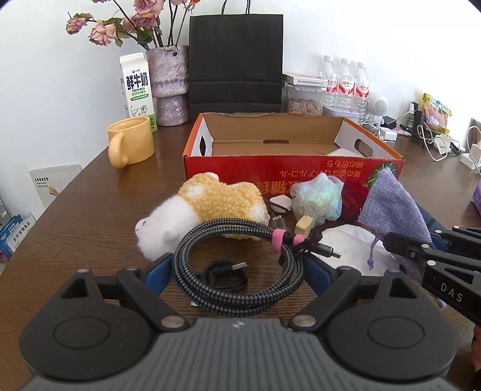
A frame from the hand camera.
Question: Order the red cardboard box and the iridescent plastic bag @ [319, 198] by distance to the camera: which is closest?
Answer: The iridescent plastic bag

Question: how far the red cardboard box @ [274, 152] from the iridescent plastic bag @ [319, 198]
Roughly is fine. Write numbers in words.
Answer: Twenty-four centimetres

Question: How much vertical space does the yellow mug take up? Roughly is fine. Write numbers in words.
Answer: Eight centimetres

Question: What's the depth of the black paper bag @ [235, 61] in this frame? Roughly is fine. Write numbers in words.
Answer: Fifty-one centimetres

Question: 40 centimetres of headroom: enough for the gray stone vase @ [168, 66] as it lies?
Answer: Yes

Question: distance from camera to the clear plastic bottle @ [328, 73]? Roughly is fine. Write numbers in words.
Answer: Fifty-eight centimetres

